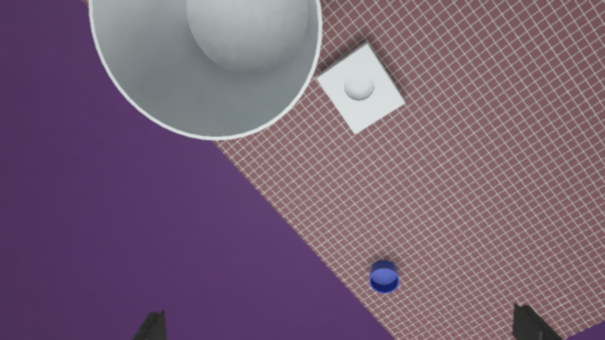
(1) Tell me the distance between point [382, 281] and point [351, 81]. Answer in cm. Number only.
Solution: 23.9
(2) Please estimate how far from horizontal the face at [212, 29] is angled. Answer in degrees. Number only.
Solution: 0
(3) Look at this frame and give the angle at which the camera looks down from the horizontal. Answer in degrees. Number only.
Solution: 66
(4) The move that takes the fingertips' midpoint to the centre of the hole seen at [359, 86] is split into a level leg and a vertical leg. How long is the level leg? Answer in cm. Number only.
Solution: 0.4
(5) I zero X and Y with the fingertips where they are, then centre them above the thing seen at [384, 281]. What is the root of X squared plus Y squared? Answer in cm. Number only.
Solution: 22.3
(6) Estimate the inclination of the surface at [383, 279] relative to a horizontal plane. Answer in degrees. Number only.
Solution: 2
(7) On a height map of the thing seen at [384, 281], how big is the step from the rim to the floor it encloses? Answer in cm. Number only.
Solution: 1.4
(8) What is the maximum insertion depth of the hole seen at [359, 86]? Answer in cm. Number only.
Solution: 0.7
